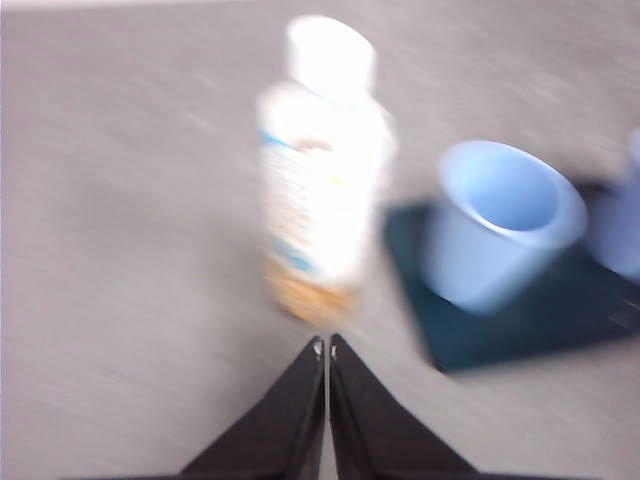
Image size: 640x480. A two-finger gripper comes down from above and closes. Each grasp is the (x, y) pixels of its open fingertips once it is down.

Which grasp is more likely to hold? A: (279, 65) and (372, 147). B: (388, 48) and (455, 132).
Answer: A

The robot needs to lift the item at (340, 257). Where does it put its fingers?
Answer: [[260, 122], [379, 78]]

